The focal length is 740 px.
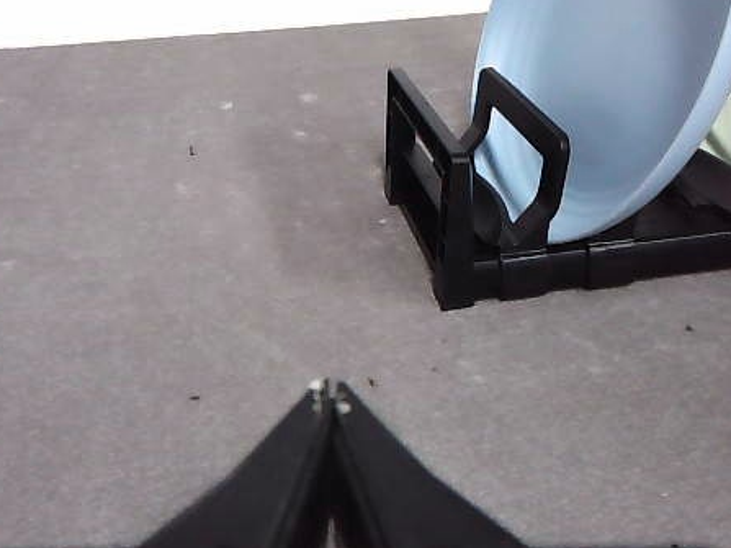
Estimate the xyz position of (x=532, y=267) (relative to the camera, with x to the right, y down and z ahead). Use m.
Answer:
(0.078, -0.003, 0.351)

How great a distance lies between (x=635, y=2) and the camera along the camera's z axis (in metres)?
0.359

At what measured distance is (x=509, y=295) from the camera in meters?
0.355

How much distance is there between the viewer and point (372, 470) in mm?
97

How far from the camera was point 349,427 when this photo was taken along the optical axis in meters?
0.110

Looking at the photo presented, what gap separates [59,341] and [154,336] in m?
0.042

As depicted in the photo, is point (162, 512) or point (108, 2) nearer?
point (162, 512)

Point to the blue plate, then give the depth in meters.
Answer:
(620, 46), 0.364 meters

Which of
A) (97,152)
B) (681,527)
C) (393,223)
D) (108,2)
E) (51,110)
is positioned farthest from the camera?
(108,2)

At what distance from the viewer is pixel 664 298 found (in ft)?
1.158

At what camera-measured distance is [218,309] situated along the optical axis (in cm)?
34.6

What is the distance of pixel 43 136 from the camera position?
0.513m

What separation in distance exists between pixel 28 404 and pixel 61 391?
13 mm

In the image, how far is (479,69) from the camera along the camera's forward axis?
427 millimetres

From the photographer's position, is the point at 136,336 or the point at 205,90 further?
the point at 205,90

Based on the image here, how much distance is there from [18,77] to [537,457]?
545 mm

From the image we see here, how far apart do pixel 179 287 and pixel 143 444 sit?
0.336 ft

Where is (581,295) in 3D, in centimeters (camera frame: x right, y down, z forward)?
(10.2, 1.0, 35.7)
